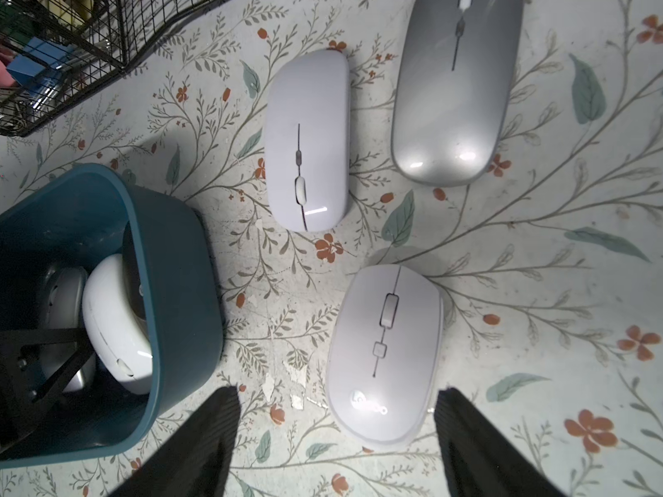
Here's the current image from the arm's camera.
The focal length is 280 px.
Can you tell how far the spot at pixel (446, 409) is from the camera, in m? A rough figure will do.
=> 0.09
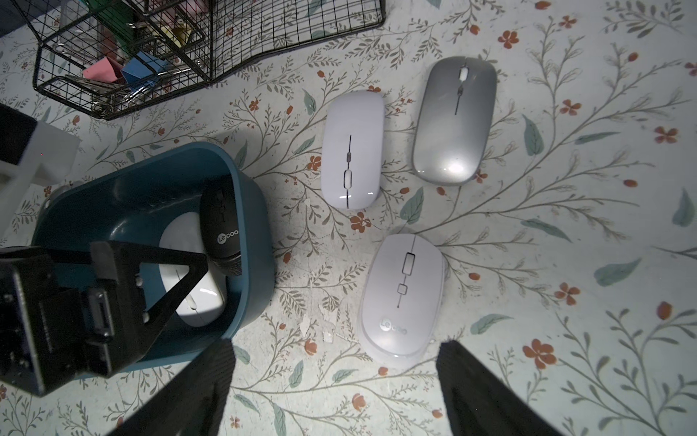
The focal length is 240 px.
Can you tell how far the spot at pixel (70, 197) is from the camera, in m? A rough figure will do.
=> 0.24
